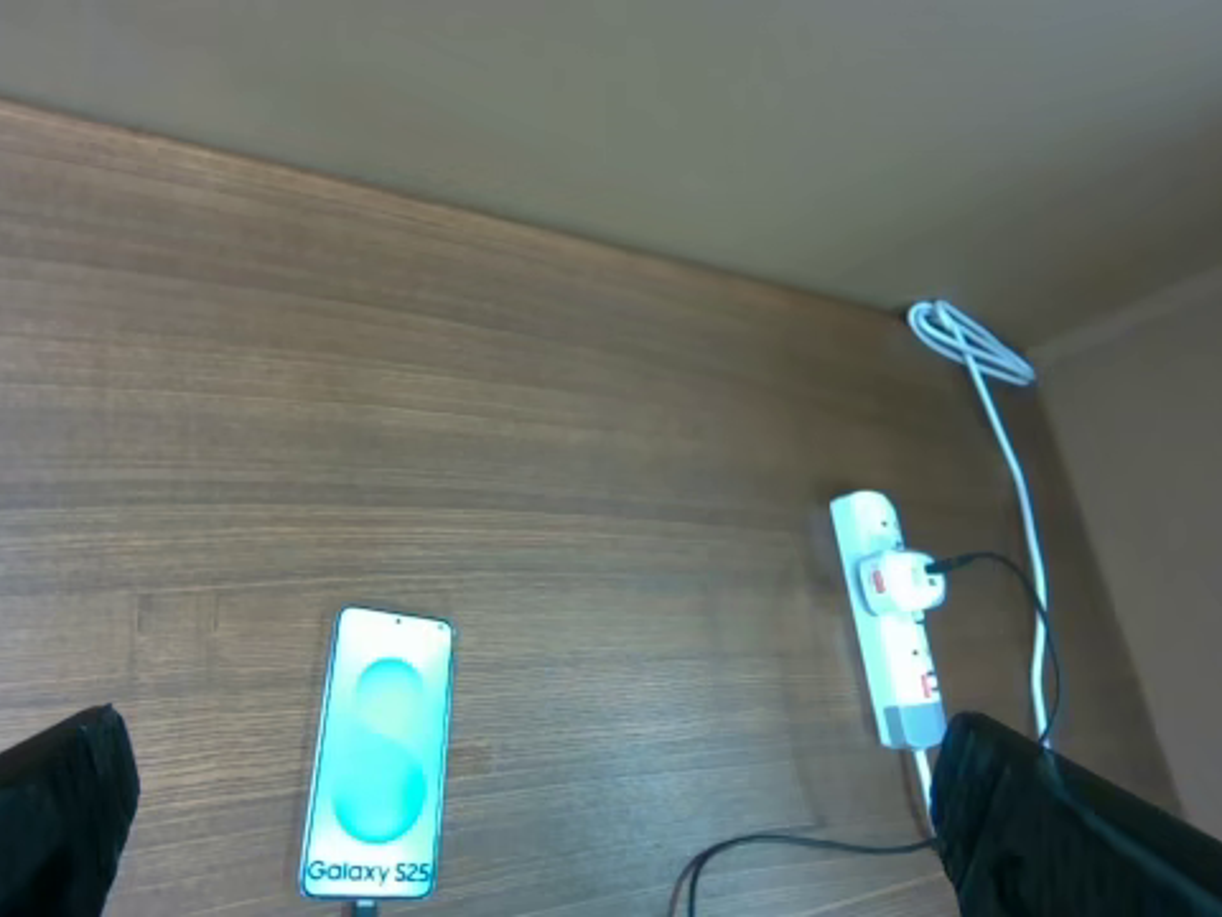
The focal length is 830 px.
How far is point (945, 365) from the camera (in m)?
0.868
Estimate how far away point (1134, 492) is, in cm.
86.7
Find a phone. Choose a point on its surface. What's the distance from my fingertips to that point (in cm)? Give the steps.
Where the fingertips would meet: at (537, 752), depth: about 9.5 cm
Phone: at (388, 683), depth: about 45.2 cm
Forward = object depth - fingertip depth = 45.2 - 9.5 = 35.7 cm
Right of the fingertips: about -8.6 cm
Down from the fingertips: about 8.9 cm
Straight-line distance = sqrt(forward^2 + right^2 + down^2) = sqrt(35.7^2 + (-8.6)^2 + 8.9^2) = 37.8 cm
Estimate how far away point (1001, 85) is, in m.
0.547
